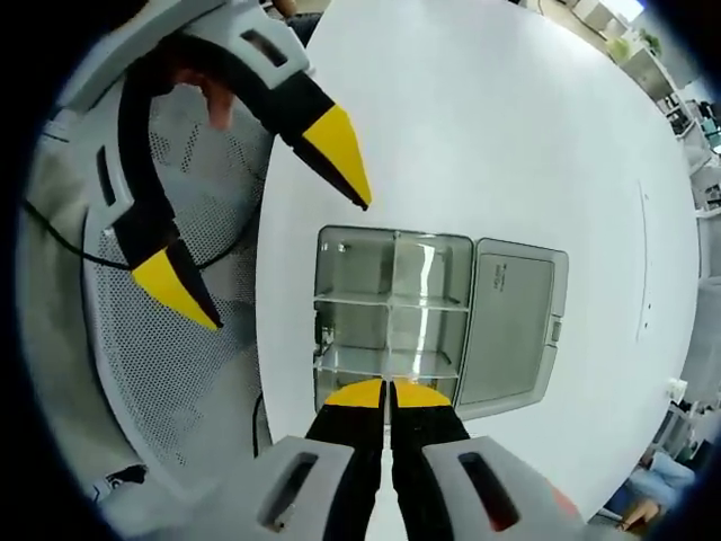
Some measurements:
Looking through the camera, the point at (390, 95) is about 21.1 cm away.
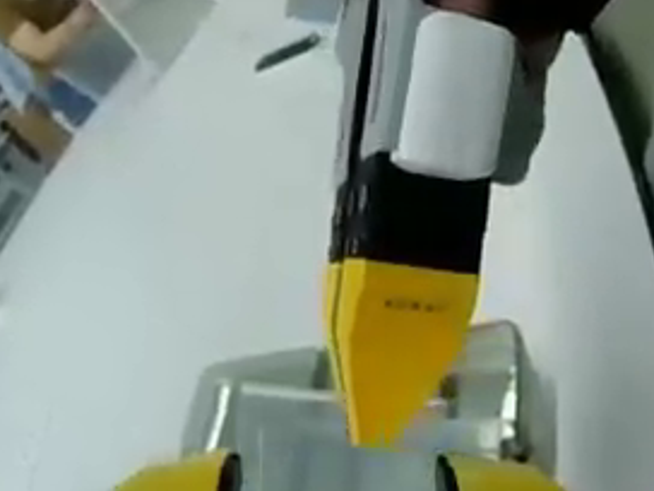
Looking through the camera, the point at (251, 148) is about 60.8 cm away.
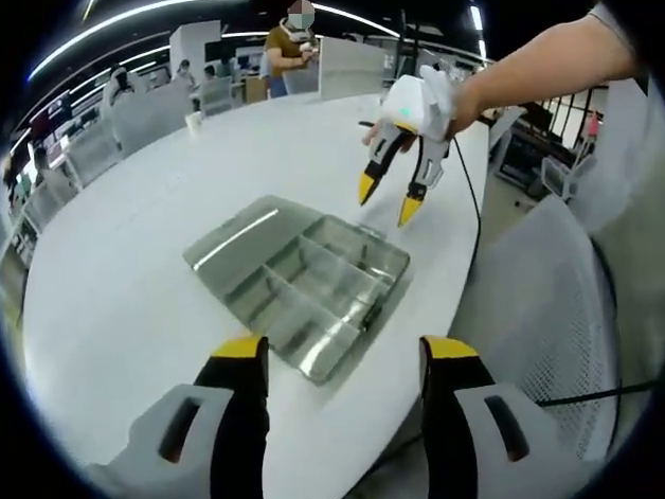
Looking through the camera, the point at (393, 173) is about 45.5 cm away.
